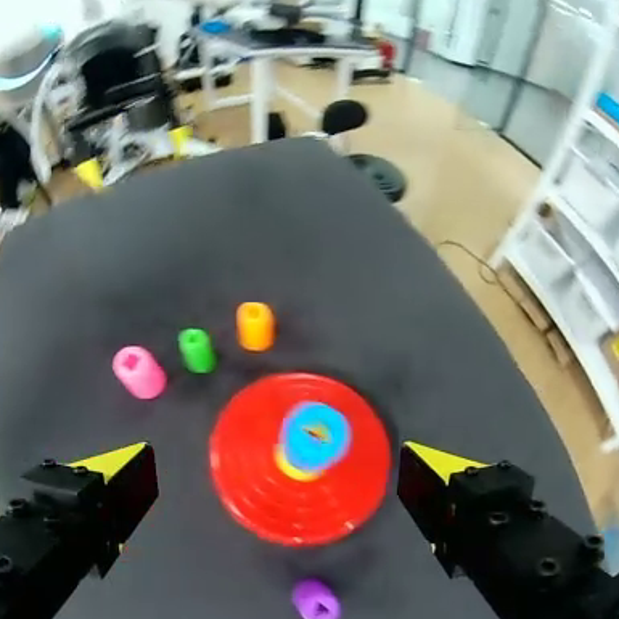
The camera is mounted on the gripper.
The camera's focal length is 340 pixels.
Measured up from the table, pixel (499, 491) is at 26 cm.
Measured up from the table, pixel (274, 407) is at 2 cm.
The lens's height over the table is 33 cm.
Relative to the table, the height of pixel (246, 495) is 2 cm.
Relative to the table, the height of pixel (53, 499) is 26 cm.
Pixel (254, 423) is 2 cm above the table.
